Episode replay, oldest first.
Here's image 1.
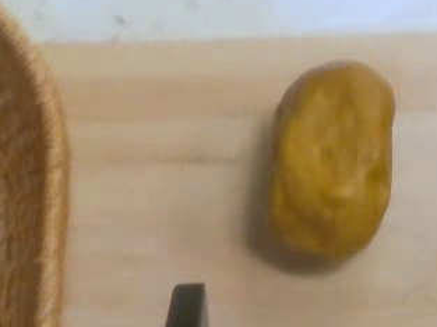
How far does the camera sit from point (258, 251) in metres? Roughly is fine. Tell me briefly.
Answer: Roughly 0.42 m from the viewpoint.
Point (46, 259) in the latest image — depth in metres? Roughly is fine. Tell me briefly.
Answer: Somewhere near 0.33 m.
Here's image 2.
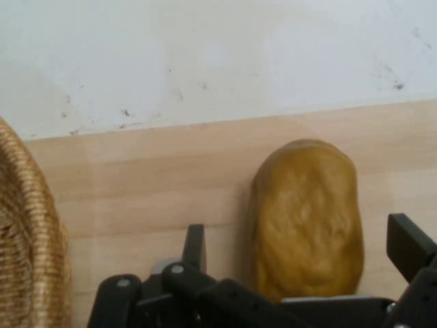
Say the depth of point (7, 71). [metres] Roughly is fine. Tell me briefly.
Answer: It's 0.32 m away.
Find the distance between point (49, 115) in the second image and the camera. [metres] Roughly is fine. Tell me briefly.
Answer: Estimated at 0.30 m.
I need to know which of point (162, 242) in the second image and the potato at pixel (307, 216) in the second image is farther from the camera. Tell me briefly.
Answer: That would be point (162, 242) in the second image.
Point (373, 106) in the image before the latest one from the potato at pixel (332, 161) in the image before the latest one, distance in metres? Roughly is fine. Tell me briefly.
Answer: ~0.03 m
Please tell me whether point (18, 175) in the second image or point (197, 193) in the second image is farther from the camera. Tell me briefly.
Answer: That's point (197, 193) in the second image.
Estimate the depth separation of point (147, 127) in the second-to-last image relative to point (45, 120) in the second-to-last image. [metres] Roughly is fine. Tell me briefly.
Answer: Depth difference is 0.10 m.
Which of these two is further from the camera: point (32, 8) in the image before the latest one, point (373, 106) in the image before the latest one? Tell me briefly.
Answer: My answer is point (32, 8) in the image before the latest one.
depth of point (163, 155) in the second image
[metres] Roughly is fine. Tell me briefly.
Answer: Estimated at 0.29 m.
